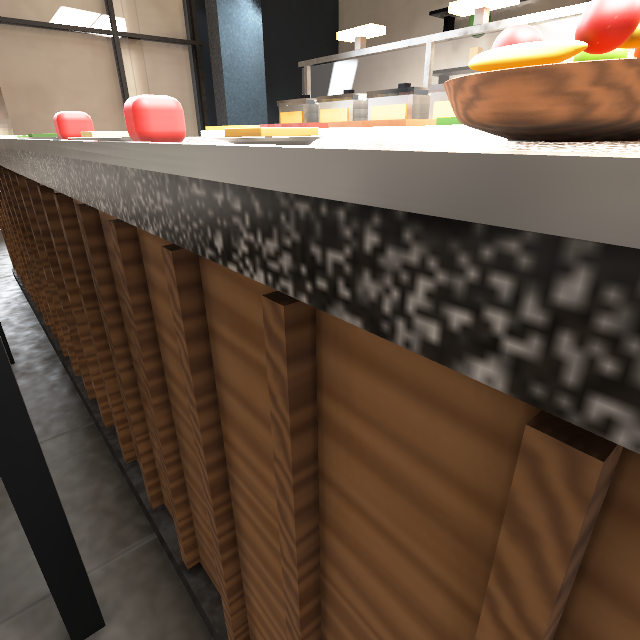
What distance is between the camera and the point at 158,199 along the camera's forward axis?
35.8cm

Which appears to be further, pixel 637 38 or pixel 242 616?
pixel 637 38

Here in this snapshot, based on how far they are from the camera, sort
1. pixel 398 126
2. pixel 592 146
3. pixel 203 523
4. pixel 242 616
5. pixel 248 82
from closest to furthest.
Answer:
pixel 592 146 < pixel 242 616 < pixel 203 523 < pixel 398 126 < pixel 248 82

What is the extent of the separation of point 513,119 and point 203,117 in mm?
5484

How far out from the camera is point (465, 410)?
0.241 metres

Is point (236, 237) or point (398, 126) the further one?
point (398, 126)

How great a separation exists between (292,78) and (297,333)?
6.853 m

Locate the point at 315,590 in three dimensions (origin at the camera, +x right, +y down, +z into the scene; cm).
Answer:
(-0.5, 30.0, 46.2)

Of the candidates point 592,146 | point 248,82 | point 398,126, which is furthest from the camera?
point 248,82

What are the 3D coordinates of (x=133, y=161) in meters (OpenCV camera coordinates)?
(-0.157, -0.133, 0.350)

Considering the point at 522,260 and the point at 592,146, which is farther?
the point at 592,146

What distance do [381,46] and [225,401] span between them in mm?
3263

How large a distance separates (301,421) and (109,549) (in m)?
0.969

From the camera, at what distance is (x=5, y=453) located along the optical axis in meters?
0.645

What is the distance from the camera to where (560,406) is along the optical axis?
0.135 meters

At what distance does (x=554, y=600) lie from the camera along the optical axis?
19.4cm

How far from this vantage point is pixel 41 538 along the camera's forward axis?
2.376 feet

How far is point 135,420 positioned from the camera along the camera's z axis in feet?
3.107

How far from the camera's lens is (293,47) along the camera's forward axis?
6.015 metres

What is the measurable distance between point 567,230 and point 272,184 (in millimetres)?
138

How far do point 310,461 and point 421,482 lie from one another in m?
0.126

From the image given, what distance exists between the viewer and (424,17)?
17.427 feet

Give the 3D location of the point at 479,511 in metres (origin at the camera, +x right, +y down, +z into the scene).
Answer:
(0.097, 0.117, 0.254)
